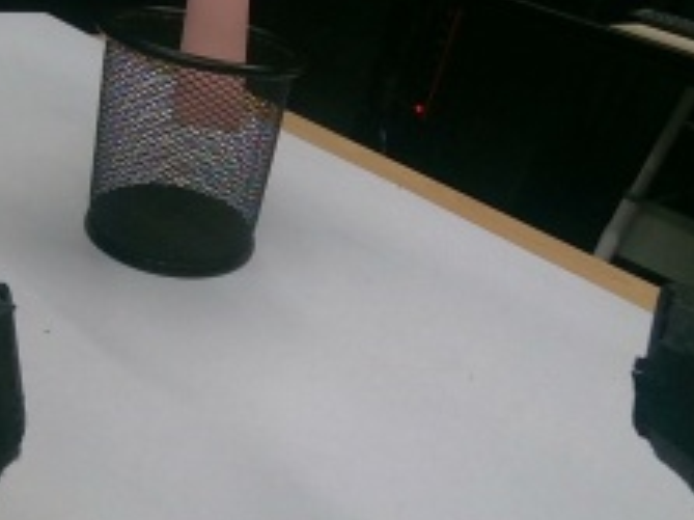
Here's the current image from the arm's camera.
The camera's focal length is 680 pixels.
Question: Guess how far the cup at (x=178, y=144) is from the lens.
Answer: Approximately 26.7 centimetres.

Question: nearer the camera? the point at (x=452, y=406) or the point at (x=567, y=353)
Answer: The point at (x=452, y=406) is closer to the camera.

Question: Please tell me the depth of the point at (x=353, y=375) as seen from the camera.
Answer: It's 27.2 centimetres away.

Question: Work out whether the point at (x=272, y=14) or the point at (x=412, y=347) is the more distant one.
Answer: My answer is the point at (x=272, y=14).

Question: What's the range from the camera to the point at (x=20, y=272)?
Answer: I'd say 26.6 centimetres.

